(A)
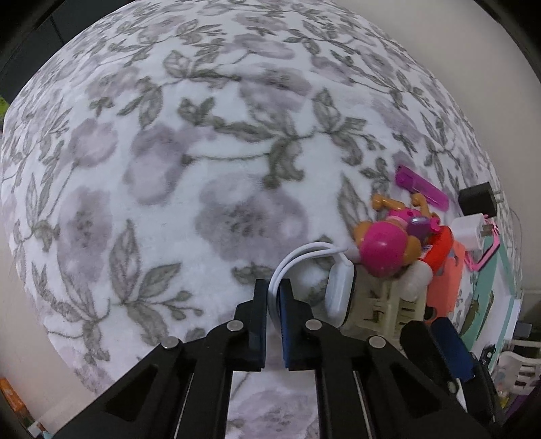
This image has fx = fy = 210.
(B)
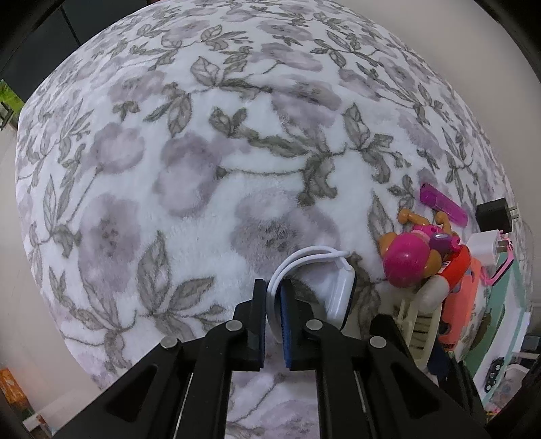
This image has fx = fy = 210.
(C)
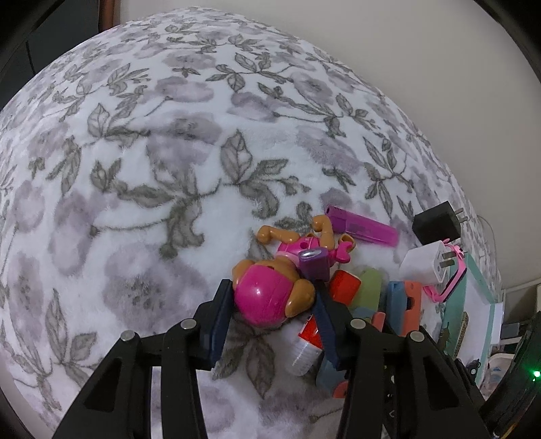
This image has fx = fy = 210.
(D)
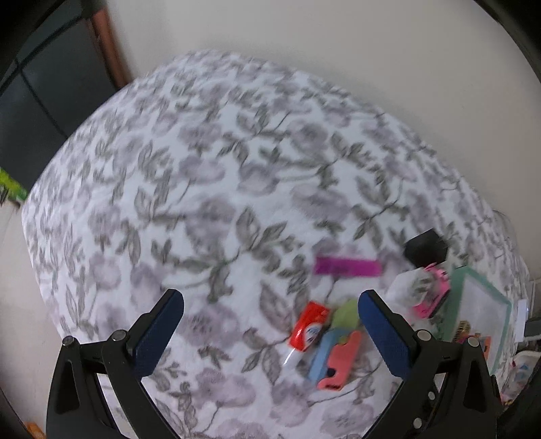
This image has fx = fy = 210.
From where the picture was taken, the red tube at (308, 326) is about 7.3 inches away.
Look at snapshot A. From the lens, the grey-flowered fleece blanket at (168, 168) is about 4.9 inches away.
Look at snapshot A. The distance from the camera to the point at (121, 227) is 4.5 inches.
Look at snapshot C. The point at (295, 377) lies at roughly 4.7 inches from the camera.
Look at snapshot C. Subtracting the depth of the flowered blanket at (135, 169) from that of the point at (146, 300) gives -0.8 inches.
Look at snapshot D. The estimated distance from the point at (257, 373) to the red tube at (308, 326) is 3.1 inches.
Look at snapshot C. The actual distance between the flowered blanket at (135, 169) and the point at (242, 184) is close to 3.3 inches.
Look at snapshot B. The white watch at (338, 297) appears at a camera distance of 4.0 inches.
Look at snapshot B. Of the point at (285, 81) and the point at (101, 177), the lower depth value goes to the point at (101, 177).
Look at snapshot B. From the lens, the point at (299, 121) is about 5.8 inches away.
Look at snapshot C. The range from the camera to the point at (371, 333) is 2.6 inches.
